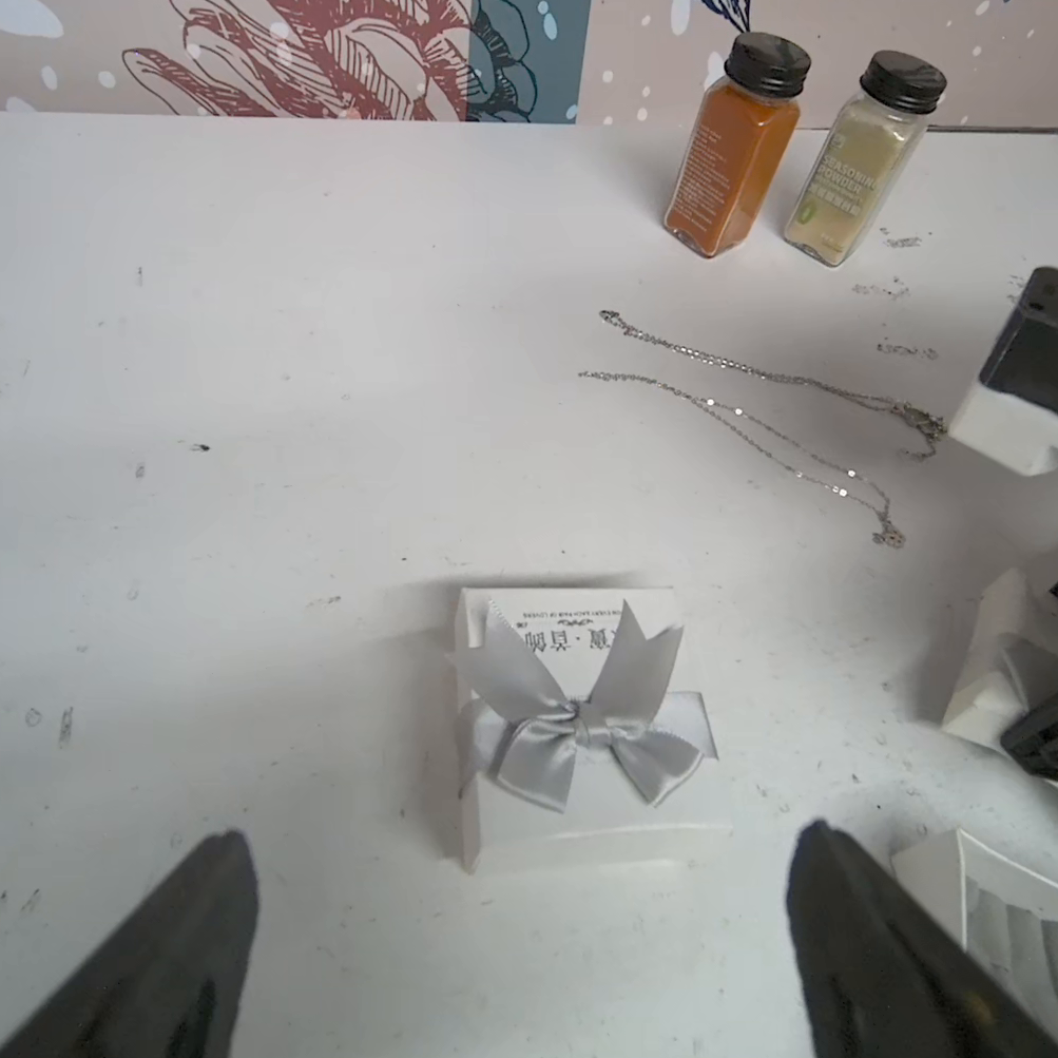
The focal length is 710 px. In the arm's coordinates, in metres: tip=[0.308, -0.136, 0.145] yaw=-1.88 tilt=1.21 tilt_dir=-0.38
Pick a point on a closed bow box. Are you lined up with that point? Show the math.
Closed bow box: at (582, 732)
Spot straight below the gripper: (437, 1008)
Gap right in the image: about 0.033 m
Gap up in the image: about 0.057 m
Image right, in the arm's axes = (cos(yaw), sin(yaw)) = (cos(-1.88), sin(-1.88)) = (-0.304, -0.953)
Image up, in the arm's axes = (-sin(yaw), cos(yaw)) = (0.953, -0.304)
Move = gap right * image right + gap up * image up = 0.033 * (-0.304, -0.953) + 0.057 * (0.953, -0.304) = (0.044, -0.049) m
New position = tip + move = (0.308, -0.136) + (0.044, -0.049) = (0.352, -0.185) m
Length of the move = sqrt(0.044^2 + (-0.049)^2) = 0.066 m
Lined up (within 0.02 m)? 0.066 >= 0.02, so no
